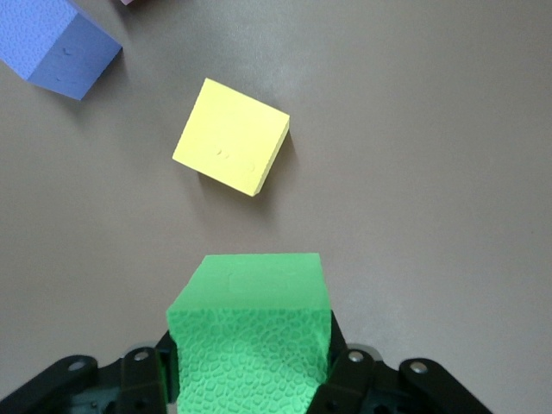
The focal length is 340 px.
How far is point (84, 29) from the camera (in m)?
0.237
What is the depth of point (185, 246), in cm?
29.8
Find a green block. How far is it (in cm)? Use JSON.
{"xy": [250, 332], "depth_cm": 11.7}
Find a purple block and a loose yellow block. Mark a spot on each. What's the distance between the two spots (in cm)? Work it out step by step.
Purple block: at (60, 48), depth ≈ 23.3 cm
Loose yellow block: at (231, 136), depth ≈ 22.8 cm
Difference in the image plane ≈ 13.7 cm
Depth difference = 23.3 − 22.8 = 0.5 cm
Total distance = √(difference in the image plane² + depth difference²) = √(13.7² + 0.5²) = 13.7 cm
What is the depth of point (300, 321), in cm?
11.5
